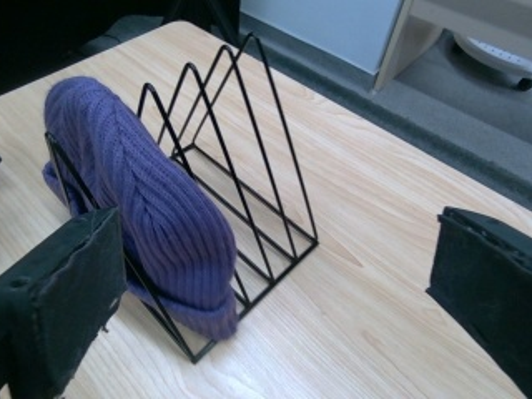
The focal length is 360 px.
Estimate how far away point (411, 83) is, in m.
1.508
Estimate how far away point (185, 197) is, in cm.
20.1
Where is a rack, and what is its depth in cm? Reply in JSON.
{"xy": [253, 167], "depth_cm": 41.6}
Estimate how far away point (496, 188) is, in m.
1.174
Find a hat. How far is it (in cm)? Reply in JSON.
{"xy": [145, 200], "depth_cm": 19.9}
